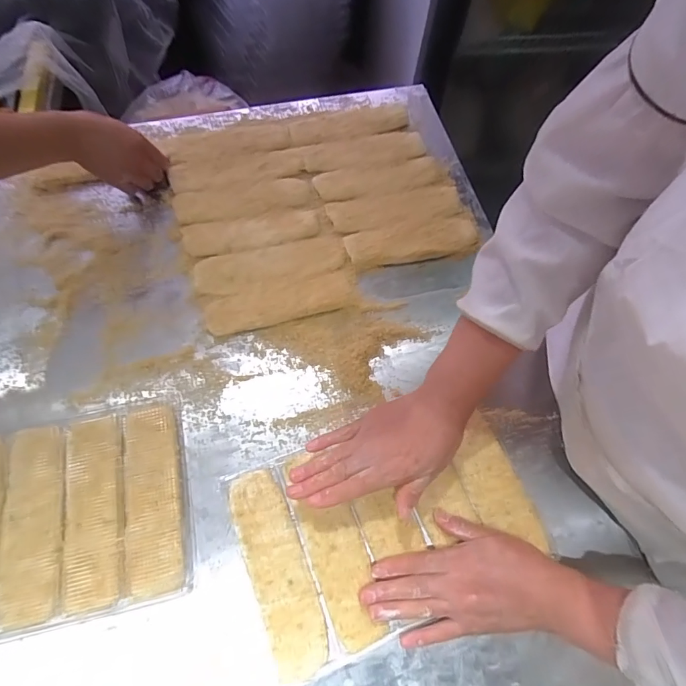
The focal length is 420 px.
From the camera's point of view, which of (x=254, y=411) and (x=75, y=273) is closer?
(x=254, y=411)

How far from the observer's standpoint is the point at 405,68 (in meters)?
1.157

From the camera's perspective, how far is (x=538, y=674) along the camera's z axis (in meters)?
0.405

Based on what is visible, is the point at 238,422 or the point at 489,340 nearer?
the point at 489,340

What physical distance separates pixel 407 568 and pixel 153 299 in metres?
0.440

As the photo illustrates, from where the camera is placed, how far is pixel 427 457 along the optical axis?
0.397 m

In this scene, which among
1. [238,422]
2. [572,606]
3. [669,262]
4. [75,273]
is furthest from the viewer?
[75,273]

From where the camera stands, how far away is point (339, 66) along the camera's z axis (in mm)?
1075

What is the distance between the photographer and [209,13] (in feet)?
2.997

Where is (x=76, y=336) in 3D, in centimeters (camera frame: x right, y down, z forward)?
(-33.2, -0.8, 51.8)

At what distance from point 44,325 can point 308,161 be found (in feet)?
1.403

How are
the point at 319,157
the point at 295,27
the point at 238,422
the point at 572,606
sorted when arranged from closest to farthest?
the point at 572,606
the point at 238,422
the point at 319,157
the point at 295,27

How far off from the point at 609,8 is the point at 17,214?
121.4 centimetres

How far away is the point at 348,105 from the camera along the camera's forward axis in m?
0.713

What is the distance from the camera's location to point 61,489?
0.435 meters

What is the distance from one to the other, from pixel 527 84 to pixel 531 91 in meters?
0.024

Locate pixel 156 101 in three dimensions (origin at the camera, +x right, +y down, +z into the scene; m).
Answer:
(-0.376, -0.487, 0.851)

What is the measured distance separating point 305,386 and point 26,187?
49.9 cm

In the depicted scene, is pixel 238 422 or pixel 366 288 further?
pixel 366 288

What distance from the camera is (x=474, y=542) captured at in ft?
1.362

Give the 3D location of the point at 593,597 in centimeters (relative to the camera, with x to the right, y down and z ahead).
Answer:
(21.1, 21.5, 36.2)

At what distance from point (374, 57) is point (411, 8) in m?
0.127

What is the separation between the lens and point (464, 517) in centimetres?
44.2
